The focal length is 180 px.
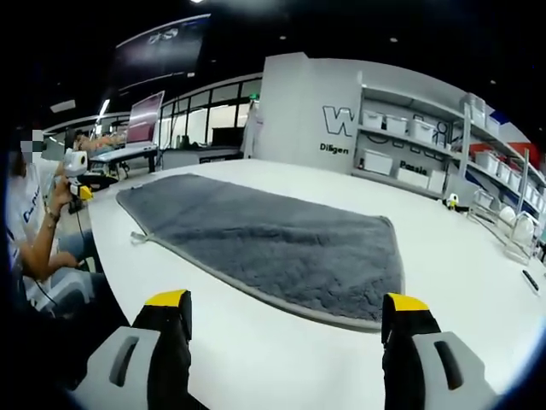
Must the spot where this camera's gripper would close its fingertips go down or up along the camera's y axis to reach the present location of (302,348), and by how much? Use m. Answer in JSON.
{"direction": "down", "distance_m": 0.057}

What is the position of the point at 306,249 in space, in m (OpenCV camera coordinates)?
(0.034, 0.052, 0.252)

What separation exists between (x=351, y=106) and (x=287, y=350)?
2976mm

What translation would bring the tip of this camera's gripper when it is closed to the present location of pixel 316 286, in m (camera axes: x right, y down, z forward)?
(0.026, 0.025, 0.056)

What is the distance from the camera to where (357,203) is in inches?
20.43

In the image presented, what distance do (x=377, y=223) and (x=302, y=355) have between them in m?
0.33

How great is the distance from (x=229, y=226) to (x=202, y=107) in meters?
5.25

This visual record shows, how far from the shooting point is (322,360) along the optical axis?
0.11m

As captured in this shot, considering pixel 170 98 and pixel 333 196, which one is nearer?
pixel 333 196

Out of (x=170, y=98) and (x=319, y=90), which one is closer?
(x=319, y=90)

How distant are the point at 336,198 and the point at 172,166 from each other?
2.86 meters

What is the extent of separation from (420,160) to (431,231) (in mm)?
2481

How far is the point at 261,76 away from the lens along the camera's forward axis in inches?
123.19

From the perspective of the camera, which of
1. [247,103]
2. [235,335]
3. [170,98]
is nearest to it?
[235,335]

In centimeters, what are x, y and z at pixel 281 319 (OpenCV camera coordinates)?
(-0.1, 9.8, 14.8)

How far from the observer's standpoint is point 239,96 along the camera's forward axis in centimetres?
354.1

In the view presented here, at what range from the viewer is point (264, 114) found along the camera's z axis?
274.2cm

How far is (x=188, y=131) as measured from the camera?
4.50 meters

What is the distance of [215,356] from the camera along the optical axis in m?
0.10

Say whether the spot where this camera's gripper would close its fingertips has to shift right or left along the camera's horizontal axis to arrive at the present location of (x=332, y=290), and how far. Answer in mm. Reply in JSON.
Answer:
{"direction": "right", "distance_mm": 42}

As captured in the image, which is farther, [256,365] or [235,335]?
[235,335]

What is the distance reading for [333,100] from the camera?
2356mm

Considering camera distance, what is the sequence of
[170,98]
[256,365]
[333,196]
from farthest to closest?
1. [170,98]
2. [333,196]
3. [256,365]

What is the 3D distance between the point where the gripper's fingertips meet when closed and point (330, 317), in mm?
57

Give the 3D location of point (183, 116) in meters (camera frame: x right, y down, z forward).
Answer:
(-3.086, -3.009, 4.425)

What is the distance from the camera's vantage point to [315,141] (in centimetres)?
269.5

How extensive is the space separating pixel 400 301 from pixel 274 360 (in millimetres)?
102
